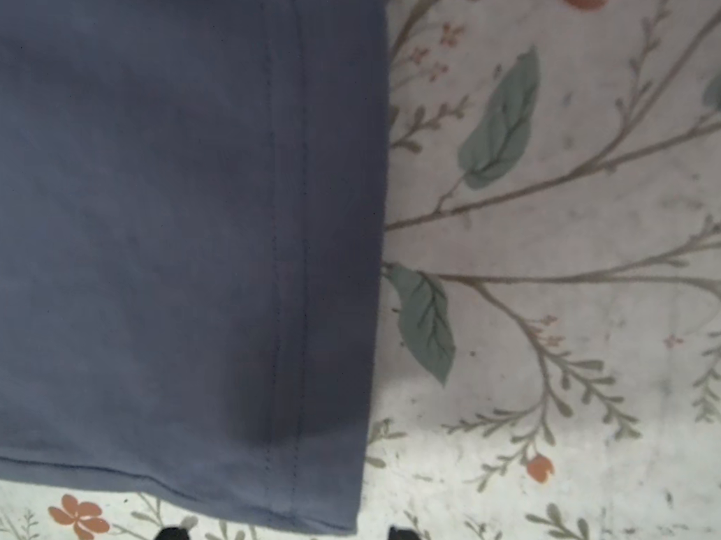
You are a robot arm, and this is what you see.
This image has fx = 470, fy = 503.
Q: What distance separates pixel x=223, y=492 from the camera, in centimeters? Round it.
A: 12 cm.
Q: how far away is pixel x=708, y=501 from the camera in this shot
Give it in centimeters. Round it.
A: 13 cm.
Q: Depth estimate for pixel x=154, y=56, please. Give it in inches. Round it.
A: 3 in.
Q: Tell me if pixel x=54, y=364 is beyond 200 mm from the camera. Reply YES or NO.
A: NO.
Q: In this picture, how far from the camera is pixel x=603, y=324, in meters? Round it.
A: 0.11 m.
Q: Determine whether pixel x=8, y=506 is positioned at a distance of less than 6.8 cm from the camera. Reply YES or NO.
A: NO.
